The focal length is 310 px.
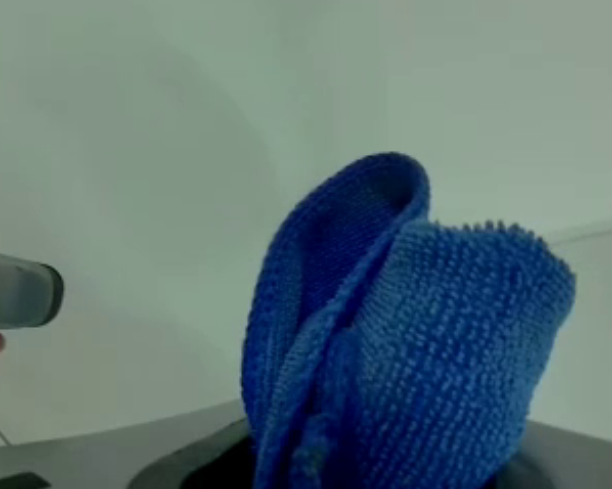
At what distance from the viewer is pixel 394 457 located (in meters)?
0.047

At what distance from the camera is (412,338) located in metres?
0.049

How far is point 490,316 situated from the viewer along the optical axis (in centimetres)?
4.4

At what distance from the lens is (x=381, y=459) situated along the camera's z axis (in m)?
0.048

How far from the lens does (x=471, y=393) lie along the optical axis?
4.2 cm

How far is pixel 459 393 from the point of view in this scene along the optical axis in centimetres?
4.3

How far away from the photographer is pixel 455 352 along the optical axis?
0.045m

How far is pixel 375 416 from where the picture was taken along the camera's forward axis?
0.049 m
